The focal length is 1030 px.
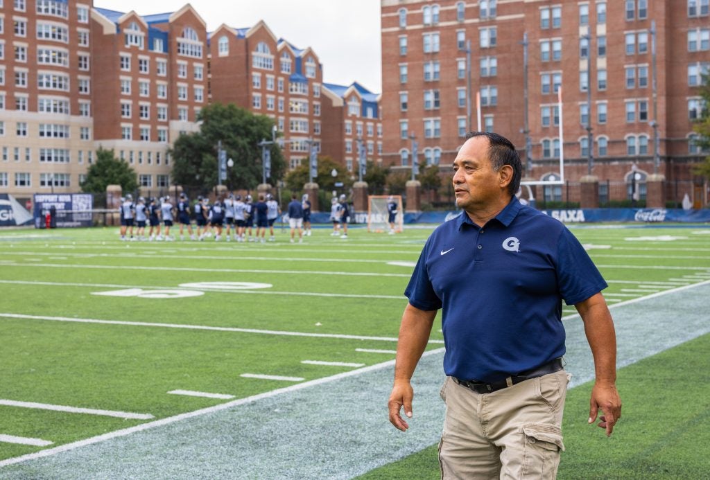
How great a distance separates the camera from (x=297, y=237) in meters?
40.9

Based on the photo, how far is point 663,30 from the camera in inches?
2940

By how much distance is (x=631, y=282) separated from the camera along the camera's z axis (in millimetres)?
18406

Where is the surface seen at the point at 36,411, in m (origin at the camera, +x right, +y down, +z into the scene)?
(-2.39, 1.29, 7.73)

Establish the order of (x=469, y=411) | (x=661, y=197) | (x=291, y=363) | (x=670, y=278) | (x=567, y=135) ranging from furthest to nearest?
(x=567, y=135), (x=661, y=197), (x=670, y=278), (x=291, y=363), (x=469, y=411)

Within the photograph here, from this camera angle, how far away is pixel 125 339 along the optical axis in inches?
458

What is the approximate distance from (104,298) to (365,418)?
9764mm

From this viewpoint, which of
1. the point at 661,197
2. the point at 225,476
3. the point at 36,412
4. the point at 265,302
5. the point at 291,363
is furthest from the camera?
the point at 661,197

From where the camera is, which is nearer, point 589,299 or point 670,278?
point 589,299

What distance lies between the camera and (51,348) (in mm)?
10961

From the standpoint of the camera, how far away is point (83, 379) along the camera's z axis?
909 centimetres

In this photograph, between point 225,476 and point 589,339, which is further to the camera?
point 225,476

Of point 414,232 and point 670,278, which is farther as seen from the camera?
point 414,232

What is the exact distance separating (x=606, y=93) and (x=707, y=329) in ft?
226

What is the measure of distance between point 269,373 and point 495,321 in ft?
17.9

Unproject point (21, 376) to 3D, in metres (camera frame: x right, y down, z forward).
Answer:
(-3.01, 1.23, 9.28)

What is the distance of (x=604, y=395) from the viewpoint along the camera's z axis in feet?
13.3

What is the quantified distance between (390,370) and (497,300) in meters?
5.49

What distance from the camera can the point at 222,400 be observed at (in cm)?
811

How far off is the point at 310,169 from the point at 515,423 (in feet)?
211

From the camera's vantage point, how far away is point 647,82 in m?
76.1

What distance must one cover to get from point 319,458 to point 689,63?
7541cm

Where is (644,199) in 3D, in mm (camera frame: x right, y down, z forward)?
(20818, -2942, 74000)
